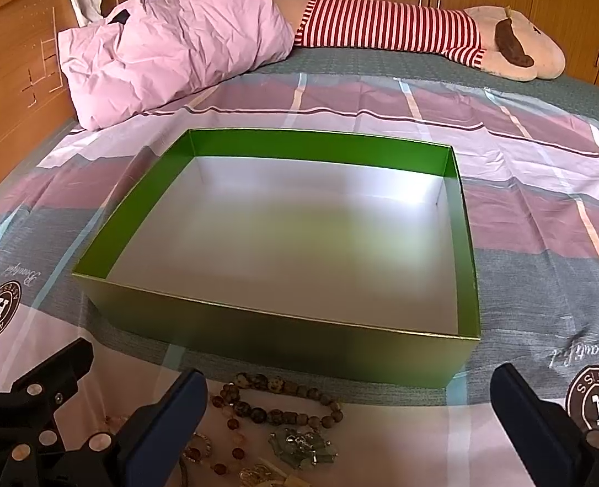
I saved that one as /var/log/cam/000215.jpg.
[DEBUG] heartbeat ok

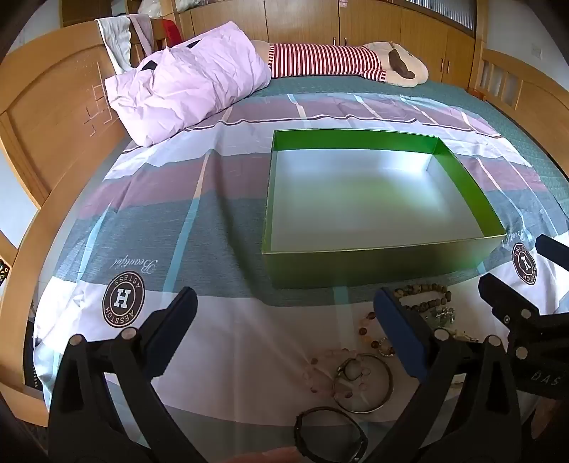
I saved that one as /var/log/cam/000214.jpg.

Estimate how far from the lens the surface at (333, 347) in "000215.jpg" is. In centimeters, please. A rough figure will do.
18
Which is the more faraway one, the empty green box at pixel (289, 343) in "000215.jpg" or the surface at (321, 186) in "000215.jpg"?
surface at (321, 186) in "000215.jpg"
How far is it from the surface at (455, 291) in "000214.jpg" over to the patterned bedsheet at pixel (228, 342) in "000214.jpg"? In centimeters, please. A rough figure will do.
26
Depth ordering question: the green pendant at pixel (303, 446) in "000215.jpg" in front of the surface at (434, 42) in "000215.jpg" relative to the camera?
yep
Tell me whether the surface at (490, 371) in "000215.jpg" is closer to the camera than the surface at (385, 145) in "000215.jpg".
yep
